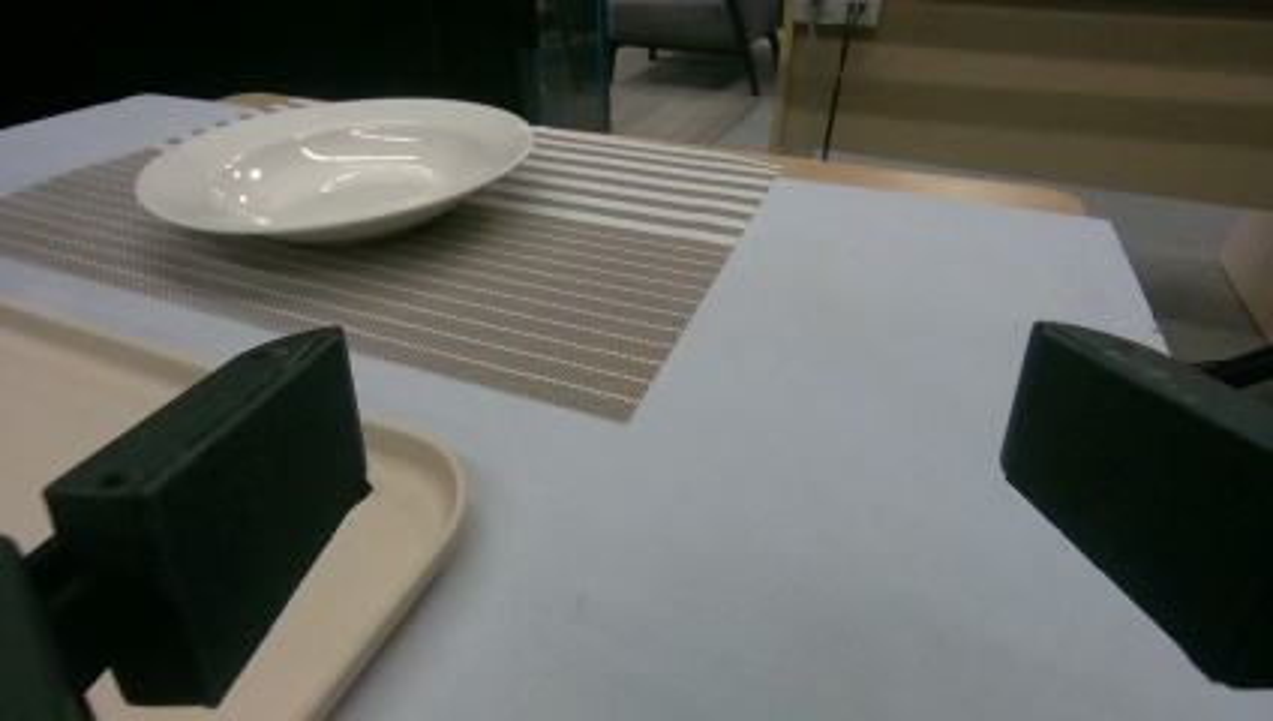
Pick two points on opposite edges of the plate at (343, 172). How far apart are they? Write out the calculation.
Real span: about 20.0 cm
Edge pixels: (136, 190), (527, 155)
Apparent span = sqrt((527 - 136)^2 + (190 - 155)^2) = 393 px
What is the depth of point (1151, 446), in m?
0.07
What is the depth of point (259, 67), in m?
1.14
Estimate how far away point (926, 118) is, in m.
1.39
